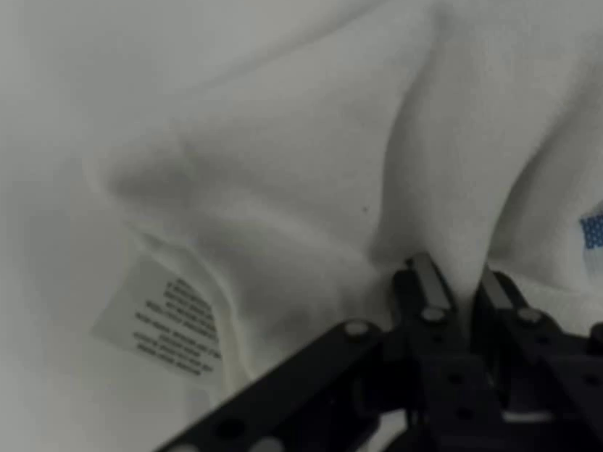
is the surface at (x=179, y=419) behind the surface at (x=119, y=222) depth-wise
Yes.
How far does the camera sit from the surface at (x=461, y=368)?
98 mm.
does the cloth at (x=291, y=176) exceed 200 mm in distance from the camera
No.
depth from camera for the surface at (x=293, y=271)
159 mm.
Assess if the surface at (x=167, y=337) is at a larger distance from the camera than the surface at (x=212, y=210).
Yes.
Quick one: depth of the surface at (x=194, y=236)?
157 mm.
